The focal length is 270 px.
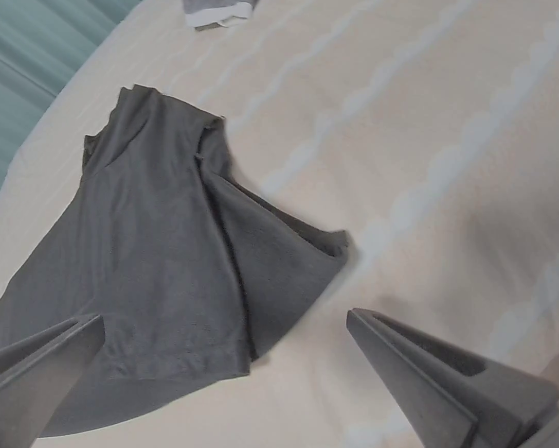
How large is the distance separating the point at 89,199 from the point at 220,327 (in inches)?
10.84

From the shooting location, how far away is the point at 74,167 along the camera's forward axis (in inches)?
14.96

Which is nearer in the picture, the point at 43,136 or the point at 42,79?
the point at 43,136

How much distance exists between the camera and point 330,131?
175 mm

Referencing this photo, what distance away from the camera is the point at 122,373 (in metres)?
0.170

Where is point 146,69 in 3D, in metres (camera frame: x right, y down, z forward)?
(-0.226, -0.272, 0.380)

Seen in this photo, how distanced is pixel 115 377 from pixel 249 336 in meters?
0.127

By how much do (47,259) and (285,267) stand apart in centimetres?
38.1

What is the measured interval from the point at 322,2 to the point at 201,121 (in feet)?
0.607

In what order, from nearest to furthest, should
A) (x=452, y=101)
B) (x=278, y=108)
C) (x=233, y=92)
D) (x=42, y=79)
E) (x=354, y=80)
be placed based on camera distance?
1. (x=452, y=101)
2. (x=354, y=80)
3. (x=278, y=108)
4. (x=233, y=92)
5. (x=42, y=79)

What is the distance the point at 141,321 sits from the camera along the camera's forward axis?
0.590ft

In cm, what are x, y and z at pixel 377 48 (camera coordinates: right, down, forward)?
(8.1, -12.9, 17.8)

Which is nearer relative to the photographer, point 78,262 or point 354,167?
point 354,167

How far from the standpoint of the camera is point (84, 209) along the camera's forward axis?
293 mm

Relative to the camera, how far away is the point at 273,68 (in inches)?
8.80

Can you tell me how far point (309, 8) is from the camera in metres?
0.234

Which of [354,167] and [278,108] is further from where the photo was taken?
[278,108]

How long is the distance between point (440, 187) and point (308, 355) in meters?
0.107

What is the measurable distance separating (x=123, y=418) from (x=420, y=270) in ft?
0.737

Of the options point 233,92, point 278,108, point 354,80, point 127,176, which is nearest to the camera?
point 354,80

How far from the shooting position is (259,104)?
0.706ft

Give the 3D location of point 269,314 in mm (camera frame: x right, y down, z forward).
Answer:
(-4, 49, 144)

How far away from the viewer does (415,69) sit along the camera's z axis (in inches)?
6.25
